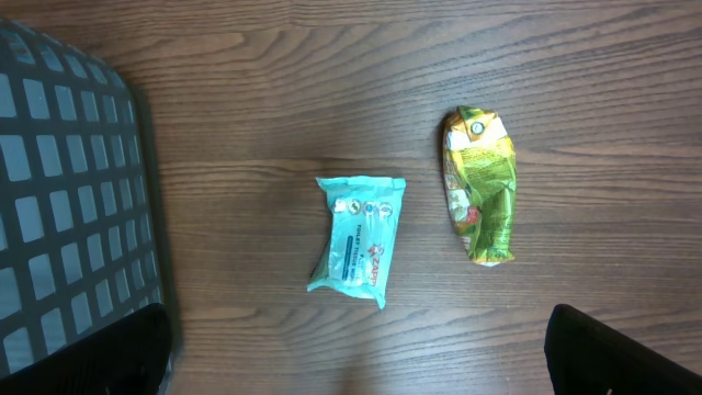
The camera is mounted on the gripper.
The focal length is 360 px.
Relative to the end effector, the green packet seen at (x=478, y=148) falls on the right.
The lateral move that lines the hand up with the teal packet seen at (x=364, y=198) is 12 mm right.
In the gripper's forward direction, the gap from the tips to the teal packet seen at (x=364, y=198) measures 235 mm.
